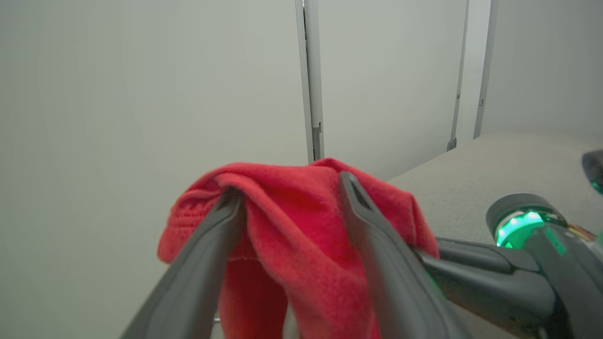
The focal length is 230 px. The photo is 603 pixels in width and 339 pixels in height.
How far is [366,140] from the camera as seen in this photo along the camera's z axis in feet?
3.04

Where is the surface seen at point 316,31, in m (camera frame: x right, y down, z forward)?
(0.042, -0.387, 0.668)

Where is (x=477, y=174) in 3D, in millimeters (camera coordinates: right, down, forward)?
(464, 31, 597)

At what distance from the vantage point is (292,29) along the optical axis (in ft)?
2.04

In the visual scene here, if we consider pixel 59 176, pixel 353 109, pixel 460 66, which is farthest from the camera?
pixel 460 66

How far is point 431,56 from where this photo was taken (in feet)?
3.44

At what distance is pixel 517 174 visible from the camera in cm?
57.2

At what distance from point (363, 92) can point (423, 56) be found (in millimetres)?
418

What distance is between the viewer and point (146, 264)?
541 millimetres

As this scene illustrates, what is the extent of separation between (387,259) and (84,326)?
2.472 feet

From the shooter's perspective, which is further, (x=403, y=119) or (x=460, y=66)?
(x=460, y=66)

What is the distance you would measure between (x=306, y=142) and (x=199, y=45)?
397 mm

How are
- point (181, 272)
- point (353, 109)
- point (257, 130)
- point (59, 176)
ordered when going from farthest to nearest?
point (353, 109)
point (257, 130)
point (59, 176)
point (181, 272)

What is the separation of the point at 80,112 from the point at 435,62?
1.31 m

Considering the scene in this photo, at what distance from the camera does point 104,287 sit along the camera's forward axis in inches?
19.55

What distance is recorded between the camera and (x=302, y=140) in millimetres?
737

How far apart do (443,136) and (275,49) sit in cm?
116.0

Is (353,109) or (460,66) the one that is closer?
(353,109)

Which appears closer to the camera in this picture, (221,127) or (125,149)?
(125,149)

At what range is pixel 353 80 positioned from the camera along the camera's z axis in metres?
0.80

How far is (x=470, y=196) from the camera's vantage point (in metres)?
0.51

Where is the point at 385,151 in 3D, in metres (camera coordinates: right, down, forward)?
(0.373, -0.052, 1.024)

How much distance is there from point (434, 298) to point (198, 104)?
0.57m
